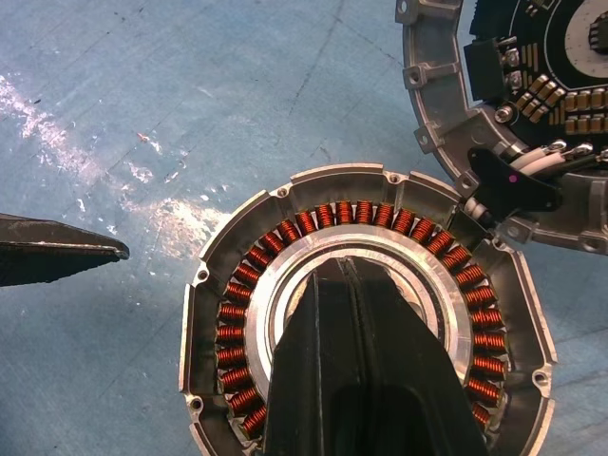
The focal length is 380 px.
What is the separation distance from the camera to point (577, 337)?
11.6 centimetres

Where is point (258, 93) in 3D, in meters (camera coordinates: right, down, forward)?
(-0.021, -0.065, 0.177)

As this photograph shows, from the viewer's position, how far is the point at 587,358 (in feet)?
0.37

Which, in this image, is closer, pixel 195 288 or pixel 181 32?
pixel 195 288

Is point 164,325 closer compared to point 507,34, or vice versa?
point 507,34

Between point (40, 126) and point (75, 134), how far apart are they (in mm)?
22

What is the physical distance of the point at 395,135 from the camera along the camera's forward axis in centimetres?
15.8

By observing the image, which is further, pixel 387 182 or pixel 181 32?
pixel 181 32

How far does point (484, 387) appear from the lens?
9.3 cm

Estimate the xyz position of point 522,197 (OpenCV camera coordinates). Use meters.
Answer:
(0.054, -0.008, 0.091)

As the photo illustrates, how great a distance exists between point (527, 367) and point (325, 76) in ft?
0.47

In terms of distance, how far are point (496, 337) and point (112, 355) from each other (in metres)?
0.13

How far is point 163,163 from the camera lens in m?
0.17

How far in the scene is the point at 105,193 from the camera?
0.16m

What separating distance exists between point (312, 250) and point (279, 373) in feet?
0.17

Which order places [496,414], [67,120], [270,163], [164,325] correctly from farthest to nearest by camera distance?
[67,120] → [270,163] → [164,325] → [496,414]

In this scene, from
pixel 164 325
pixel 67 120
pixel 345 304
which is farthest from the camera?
pixel 67 120

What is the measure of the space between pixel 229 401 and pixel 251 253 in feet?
0.14

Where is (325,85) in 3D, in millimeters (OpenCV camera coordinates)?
(11, -67, 174)

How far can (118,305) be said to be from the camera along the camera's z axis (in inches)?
5.61

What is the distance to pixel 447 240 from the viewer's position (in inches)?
4.32

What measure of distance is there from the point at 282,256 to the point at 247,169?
0.201 feet

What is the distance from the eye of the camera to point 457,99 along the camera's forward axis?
9.8 cm
